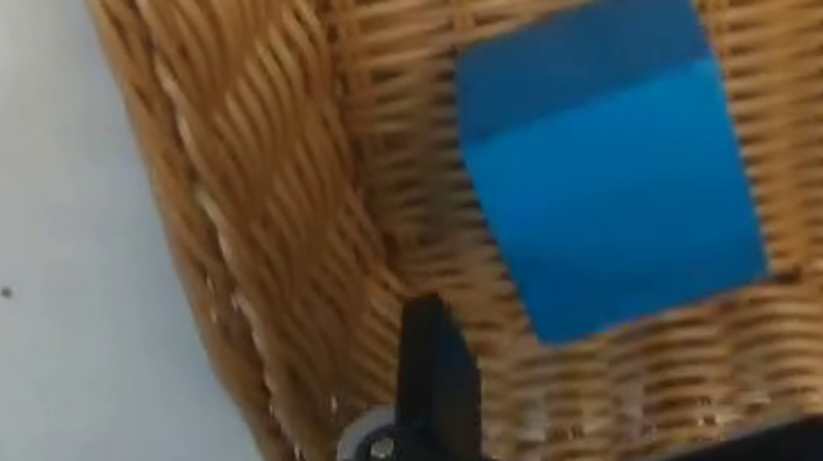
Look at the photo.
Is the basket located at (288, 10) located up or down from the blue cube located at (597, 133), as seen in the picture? Up
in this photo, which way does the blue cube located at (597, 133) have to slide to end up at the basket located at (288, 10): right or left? Left
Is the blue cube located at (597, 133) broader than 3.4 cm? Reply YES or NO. YES
